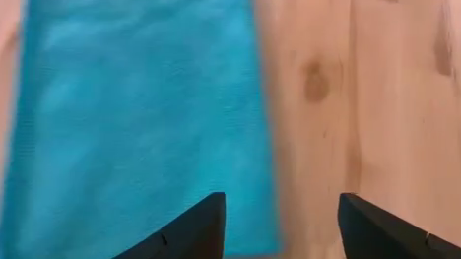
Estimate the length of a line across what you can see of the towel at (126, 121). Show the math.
True size ~ 14.4 cm
Opposite edges: (14, 121), (265, 121)
Apparent size = 265 - 14 = 251 px
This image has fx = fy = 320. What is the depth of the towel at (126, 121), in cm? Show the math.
Depth = focal length * true size / apparent size = 320 * 14.4 / 251 = 18.4 cm
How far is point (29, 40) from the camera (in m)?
0.193
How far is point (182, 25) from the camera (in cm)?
21.9
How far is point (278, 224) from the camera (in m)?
0.186
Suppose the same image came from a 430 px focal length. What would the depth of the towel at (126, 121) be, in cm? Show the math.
Depth = focal length * true size / apparent size = 430 * 14.4 / 251 = 24.7 cm
